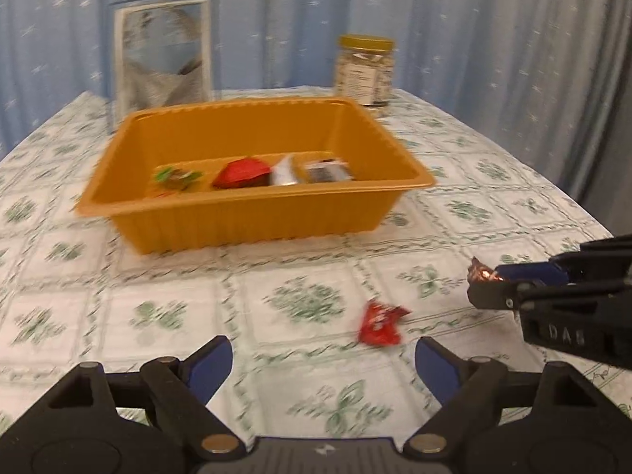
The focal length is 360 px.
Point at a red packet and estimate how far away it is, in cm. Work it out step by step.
Location: (380, 322)
Endpoints: (363, 318), (396, 329)
Span in the image = √((396 − 363)² + (329 − 318)²) = 35 px
Physical span ≈ 2.2 cm
Distance = focal length × physical span ÷ span in the image = 360 × 2.2 ÷ 35 = 22.6 cm
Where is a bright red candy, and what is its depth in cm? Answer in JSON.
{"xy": [247, 172], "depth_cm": 31.1}
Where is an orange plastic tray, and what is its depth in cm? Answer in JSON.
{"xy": [199, 137], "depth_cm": 37.6}
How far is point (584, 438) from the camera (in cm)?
5.0
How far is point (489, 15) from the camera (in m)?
0.743
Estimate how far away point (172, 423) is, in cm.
6.5
